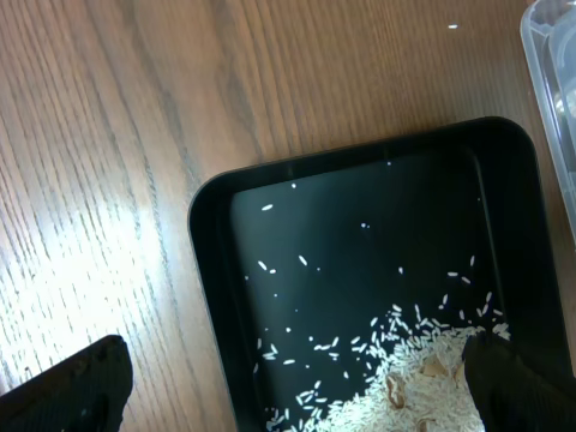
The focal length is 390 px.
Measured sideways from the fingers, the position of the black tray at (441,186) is 9 centimetres to the right.
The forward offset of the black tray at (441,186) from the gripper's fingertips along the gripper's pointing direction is 16 centimetres.
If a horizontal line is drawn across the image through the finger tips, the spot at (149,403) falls below it.
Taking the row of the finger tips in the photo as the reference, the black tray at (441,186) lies above it.
